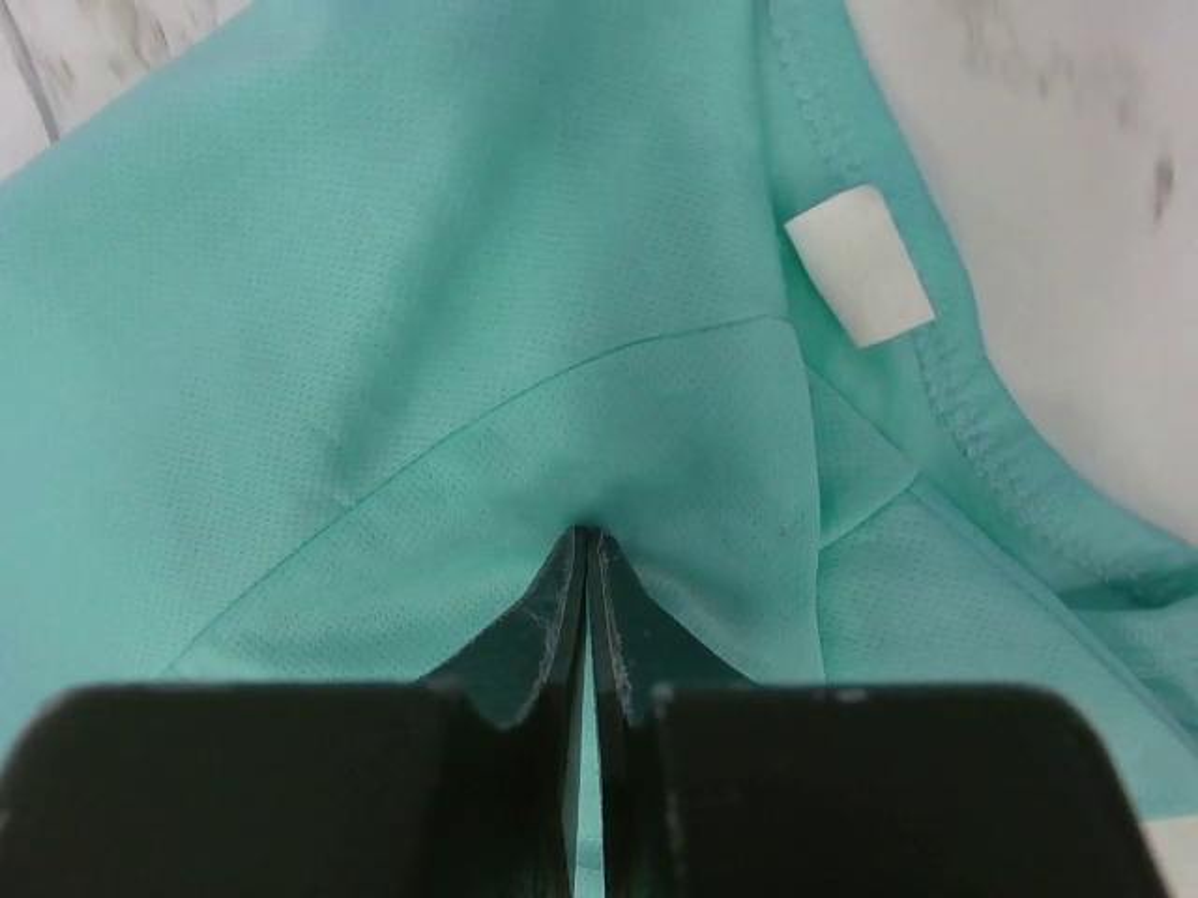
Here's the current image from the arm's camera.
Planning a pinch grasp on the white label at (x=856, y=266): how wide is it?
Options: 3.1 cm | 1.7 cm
1.7 cm
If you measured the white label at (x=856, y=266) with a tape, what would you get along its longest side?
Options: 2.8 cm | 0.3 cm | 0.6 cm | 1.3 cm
2.8 cm
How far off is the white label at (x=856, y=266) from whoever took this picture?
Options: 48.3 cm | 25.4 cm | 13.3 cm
13.3 cm
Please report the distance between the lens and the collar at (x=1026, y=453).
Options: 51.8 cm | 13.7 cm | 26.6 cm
13.7 cm
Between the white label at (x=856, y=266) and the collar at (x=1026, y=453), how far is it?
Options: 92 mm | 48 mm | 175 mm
48 mm
